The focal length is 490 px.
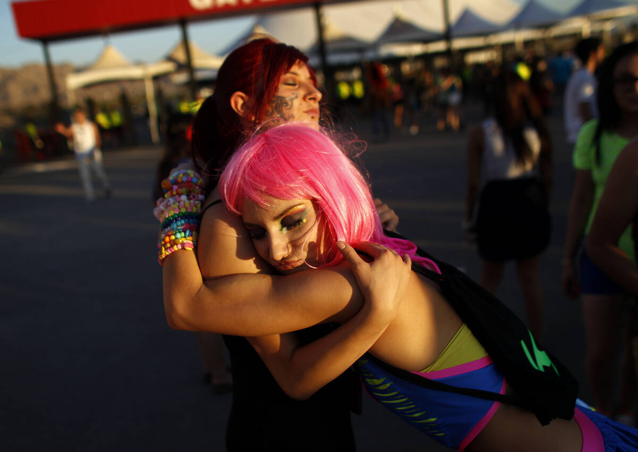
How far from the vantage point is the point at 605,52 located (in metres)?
19.1

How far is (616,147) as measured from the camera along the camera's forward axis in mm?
2314

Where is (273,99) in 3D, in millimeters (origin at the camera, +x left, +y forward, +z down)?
(143, 1525, -392)

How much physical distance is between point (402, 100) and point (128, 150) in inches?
473

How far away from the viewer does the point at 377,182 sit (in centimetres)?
820

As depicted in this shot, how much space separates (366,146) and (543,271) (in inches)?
139

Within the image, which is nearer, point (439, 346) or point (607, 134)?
point (439, 346)

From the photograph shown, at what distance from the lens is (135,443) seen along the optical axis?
282 cm

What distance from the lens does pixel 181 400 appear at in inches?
126

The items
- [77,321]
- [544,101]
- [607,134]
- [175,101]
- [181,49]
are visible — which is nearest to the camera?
[607,134]

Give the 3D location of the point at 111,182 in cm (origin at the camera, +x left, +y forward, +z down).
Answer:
(527, 1245, -111)

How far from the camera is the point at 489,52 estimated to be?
112 ft

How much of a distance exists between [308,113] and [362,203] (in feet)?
1.66

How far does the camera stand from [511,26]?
21.5 meters

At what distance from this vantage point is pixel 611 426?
1315 mm

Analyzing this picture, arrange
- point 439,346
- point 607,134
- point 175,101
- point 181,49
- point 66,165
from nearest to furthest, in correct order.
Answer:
1. point 439,346
2. point 607,134
3. point 66,165
4. point 181,49
5. point 175,101

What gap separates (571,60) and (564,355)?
1995 centimetres

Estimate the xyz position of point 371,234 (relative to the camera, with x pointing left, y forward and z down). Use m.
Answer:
(-0.13, 1.25, 0.02)

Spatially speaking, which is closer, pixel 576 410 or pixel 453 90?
pixel 576 410

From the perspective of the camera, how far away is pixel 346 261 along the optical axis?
1.16 metres

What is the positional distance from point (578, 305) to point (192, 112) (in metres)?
3.60

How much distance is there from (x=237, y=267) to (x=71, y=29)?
738 inches

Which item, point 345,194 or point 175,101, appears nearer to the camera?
point 345,194
